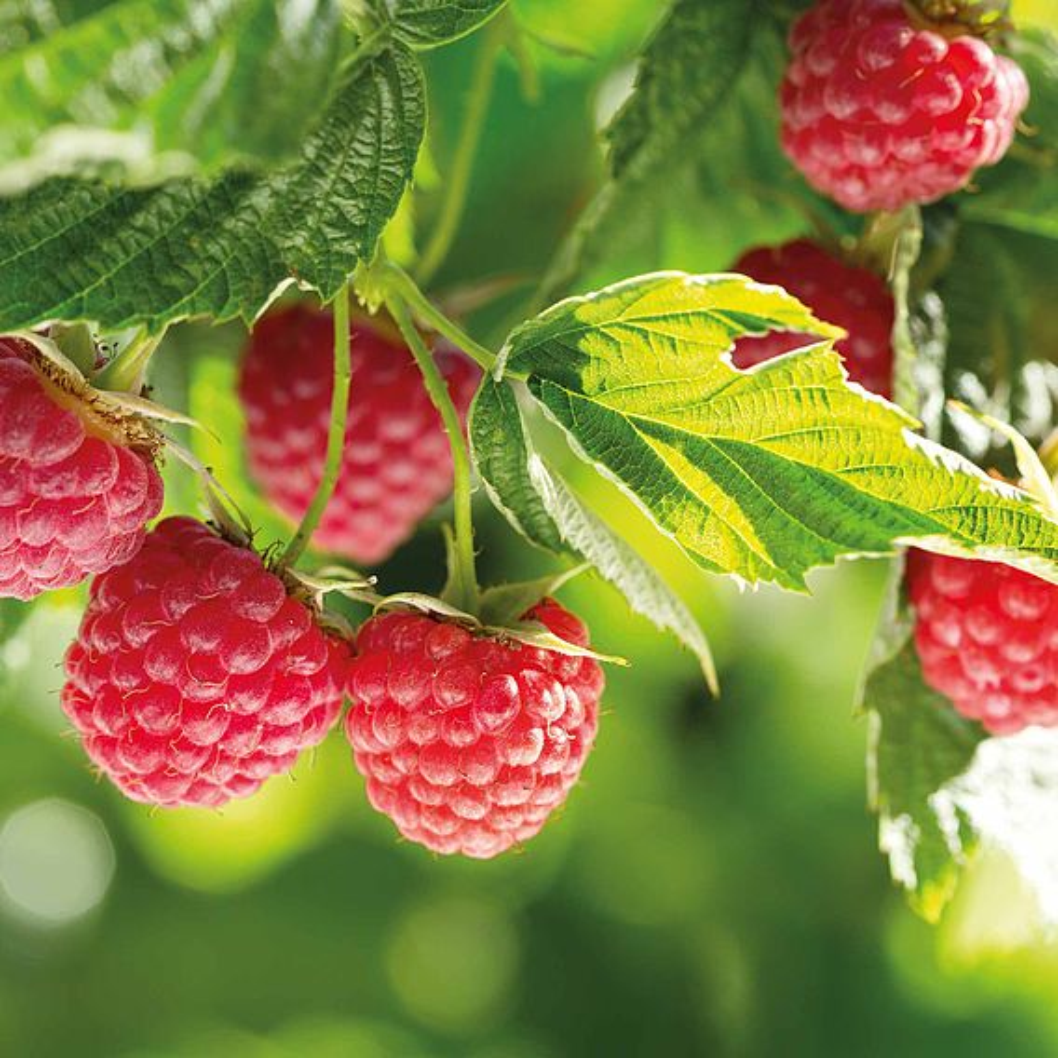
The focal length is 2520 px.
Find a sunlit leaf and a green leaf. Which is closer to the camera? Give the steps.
Sunlit leaf: pixel (569, 516), depth ≈ 18.3 cm
Green leaf: pixel (917, 773), depth ≈ 21.7 cm
Comparison: 18.3 < 21.7
Closer to the camera: sunlit leaf
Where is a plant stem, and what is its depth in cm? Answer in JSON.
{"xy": [461, 459], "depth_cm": 18.8}
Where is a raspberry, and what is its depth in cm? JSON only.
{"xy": [200, 671], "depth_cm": 18.6}
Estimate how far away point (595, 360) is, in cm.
17.8
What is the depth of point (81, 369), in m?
0.177
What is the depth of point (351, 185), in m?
0.171
